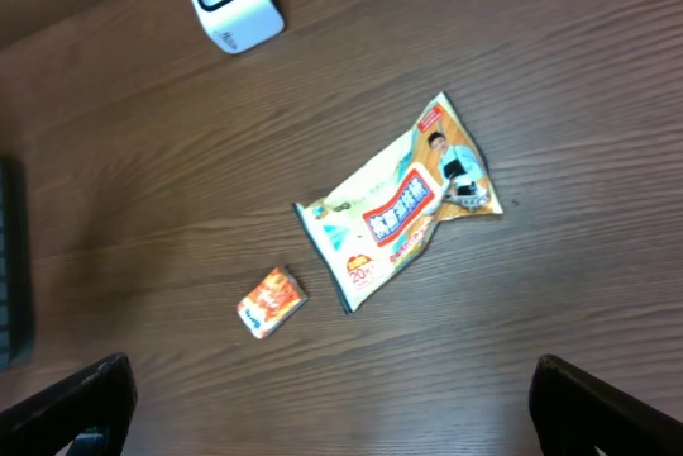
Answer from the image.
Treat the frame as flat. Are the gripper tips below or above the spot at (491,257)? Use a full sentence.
The gripper tips appear below the spot at (491,257) in the frame.

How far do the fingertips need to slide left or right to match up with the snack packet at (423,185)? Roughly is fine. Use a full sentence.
The lateral offset of the snack packet at (423,185) from the gripper fingertips is 9 cm to the right.

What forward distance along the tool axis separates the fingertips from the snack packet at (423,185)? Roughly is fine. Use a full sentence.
Looking down the gripper's axis, the fingertips are behind the snack packet at (423,185) by 31 cm.

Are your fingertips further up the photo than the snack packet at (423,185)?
No.

